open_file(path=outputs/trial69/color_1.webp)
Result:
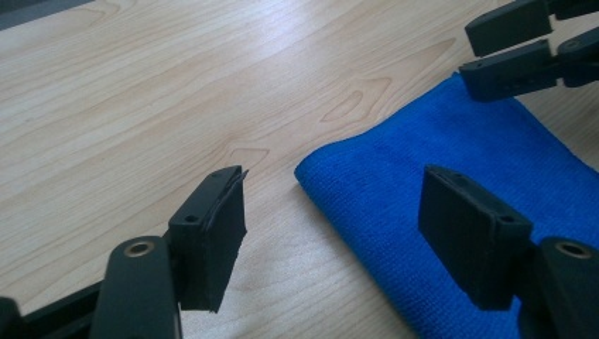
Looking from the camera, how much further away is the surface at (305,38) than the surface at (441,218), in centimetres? roughly 13.5 cm
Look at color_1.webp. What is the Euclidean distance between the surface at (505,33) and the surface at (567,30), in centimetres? roughly 11.3 cm
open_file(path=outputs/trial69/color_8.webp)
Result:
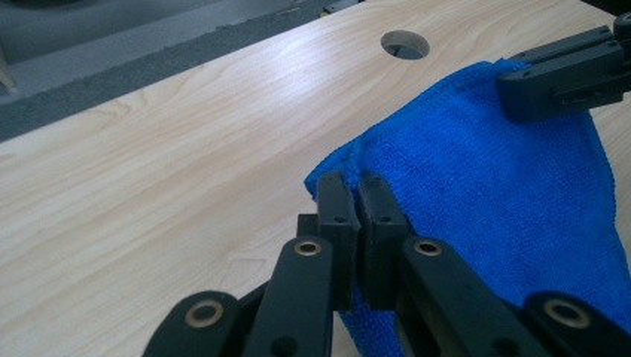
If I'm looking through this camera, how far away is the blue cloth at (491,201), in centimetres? roughly 12.9 cm
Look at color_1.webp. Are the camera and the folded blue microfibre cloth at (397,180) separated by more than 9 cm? yes
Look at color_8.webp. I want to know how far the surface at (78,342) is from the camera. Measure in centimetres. roughly 16.5 cm
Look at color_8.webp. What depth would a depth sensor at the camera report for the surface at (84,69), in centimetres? roughly 113.8 cm
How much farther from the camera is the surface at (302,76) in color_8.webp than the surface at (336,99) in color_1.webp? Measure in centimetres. 9.3 cm
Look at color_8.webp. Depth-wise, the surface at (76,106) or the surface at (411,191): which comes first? the surface at (411,191)
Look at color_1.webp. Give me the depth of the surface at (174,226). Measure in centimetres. roughly 6.9 cm
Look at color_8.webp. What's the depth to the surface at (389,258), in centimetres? roughly 7.7 cm
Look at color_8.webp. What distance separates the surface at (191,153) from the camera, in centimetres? roughly 23.5 cm
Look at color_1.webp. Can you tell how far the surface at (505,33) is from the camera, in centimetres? roughly 18.2 cm
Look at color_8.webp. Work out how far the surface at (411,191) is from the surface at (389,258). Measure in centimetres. roughly 4.5 cm
